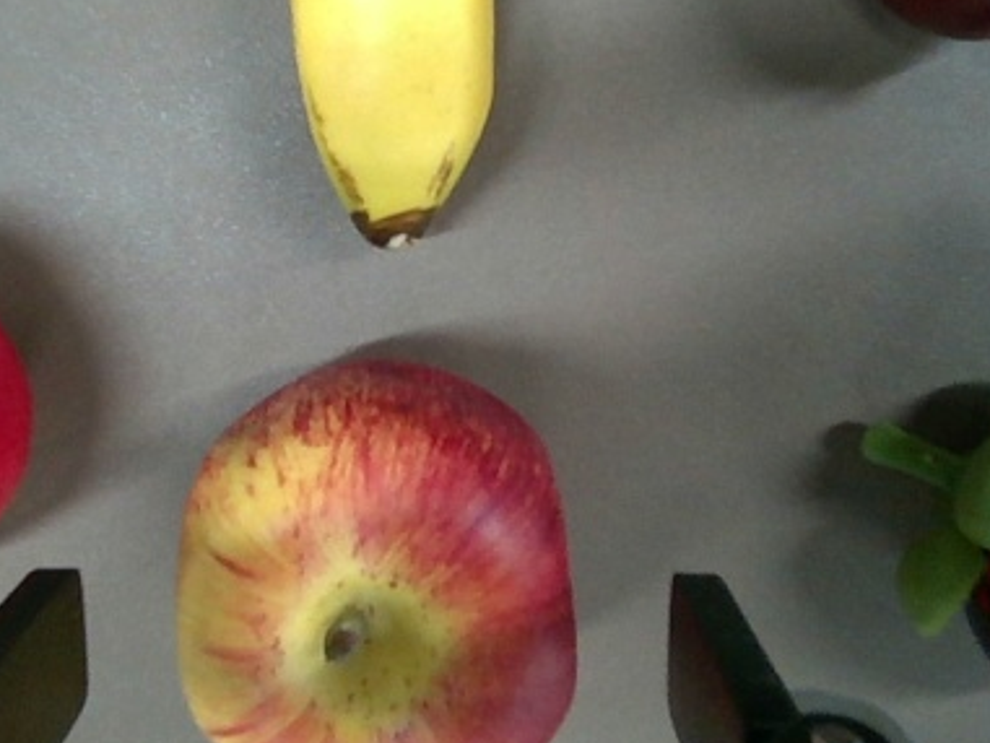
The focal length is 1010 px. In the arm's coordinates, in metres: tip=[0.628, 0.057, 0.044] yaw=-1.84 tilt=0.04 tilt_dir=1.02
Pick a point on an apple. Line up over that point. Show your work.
Apple: pixel (375, 617)
Where the gripper would land: (376, 630)
Error right in the image ≈ 0.001 m
Error up in the image ≈ 0.005 m
Image right, in the arm's axes = (cos(yaw), sin(yaw)) = (cos(-1.84), sin(-1.84)) = (-0.266, -0.964)
Image up, in the arm's axes = (-sin(yaw), cos(yaw)) = (0.964, -0.266)
Move = error right · image right + error up · image up = 0.001 · (-0.266, -0.964) + 0.005 · (0.964, -0.266) = (0.005, -0.002) m
Goal = tip + move = (0.628, 0.057) + (0.005, -0.002) = (0.633, 0.055) m
Distance to move = √(0.005² + (-0.002)²) = 0.005 m
Lined up already (within 0.02 m)? 0.005 < 0.02, so yes
